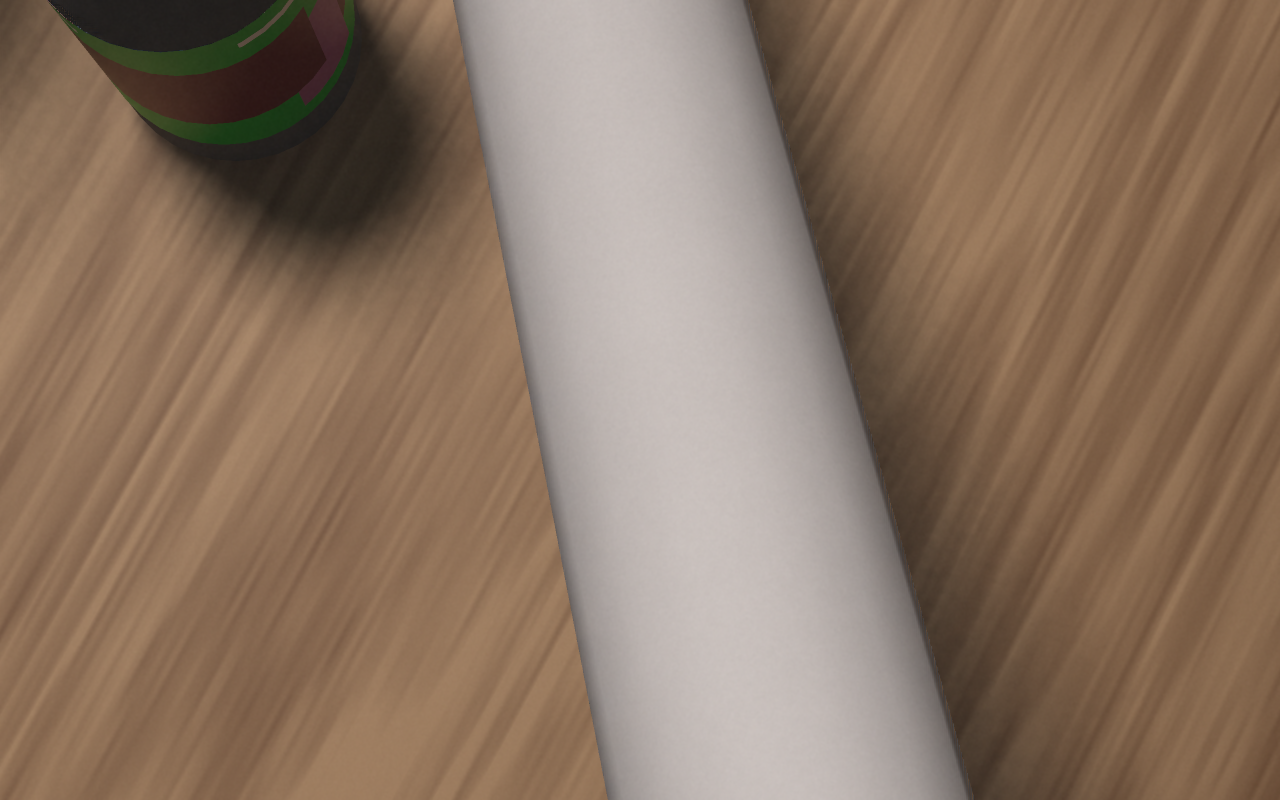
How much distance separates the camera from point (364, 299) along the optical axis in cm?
49.2

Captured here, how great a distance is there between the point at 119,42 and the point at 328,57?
0.207ft

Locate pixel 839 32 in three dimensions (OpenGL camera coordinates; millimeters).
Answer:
(42, 77, -501)

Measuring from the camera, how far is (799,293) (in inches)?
11.99

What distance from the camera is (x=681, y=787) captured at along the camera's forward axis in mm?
267

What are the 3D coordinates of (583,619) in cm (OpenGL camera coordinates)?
(-0.7, -2.7, -29.1)

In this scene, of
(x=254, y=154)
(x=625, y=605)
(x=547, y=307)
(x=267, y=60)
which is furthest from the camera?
(x=254, y=154)

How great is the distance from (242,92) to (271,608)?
0.107m

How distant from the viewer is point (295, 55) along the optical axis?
44.6 cm

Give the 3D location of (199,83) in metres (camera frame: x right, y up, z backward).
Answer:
(-0.081, 0.058, -0.434)

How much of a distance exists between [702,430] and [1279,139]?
254mm

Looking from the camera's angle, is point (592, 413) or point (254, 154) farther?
point (254, 154)

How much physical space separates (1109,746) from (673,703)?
232 mm

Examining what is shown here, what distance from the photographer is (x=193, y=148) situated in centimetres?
49.0

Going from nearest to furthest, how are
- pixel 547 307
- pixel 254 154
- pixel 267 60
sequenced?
pixel 547 307 < pixel 267 60 < pixel 254 154

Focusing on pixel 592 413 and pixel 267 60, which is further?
pixel 267 60

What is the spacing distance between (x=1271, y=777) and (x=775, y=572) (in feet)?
0.793

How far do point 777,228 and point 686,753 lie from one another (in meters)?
0.076

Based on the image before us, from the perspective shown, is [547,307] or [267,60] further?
[267,60]

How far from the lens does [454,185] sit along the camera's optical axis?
0.495 metres

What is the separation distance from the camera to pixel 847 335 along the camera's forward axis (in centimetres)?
49.3

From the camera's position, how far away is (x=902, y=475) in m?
0.489

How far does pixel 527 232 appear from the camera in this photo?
31.6cm
